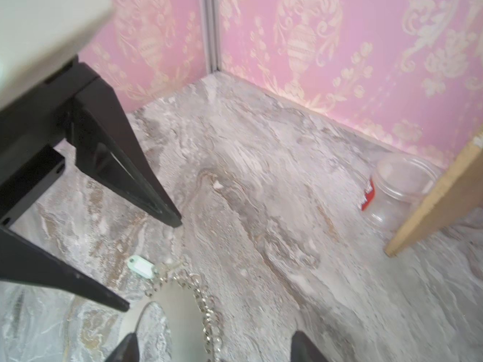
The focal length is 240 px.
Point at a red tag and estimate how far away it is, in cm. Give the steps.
Position in the image: (369, 192)
Endpoints: (363, 210), (372, 182)
Apparent span = √((372 - 363)² + (210 - 182)²) = 29 px
Actual span ≈ 4.5 cm
Depth = focal length × actual span / apparent span = 240 × 4.5 / 29 = 37.2 cm
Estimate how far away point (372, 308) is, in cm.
31.4
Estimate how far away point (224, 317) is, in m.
0.324
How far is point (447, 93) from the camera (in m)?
0.412
